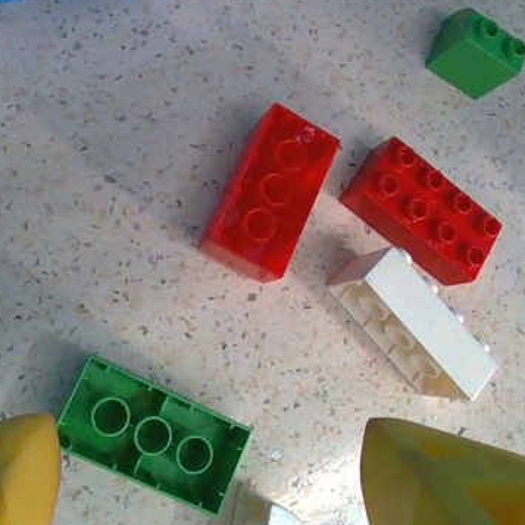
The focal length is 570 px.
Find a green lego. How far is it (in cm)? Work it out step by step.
Location: (155, 434)
Opposite edges: (68, 398), (234, 471)
Span in the image = sqrt((234 - 68)**2 + (471 - 398)**2) = 181 px
True span ~ 6.3 cm
Distance = focal length * true span / span in the image = 570 * 6.3 / 181 = 19.8 cm
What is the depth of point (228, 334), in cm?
22.9
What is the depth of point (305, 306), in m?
0.240
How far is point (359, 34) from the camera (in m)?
0.273
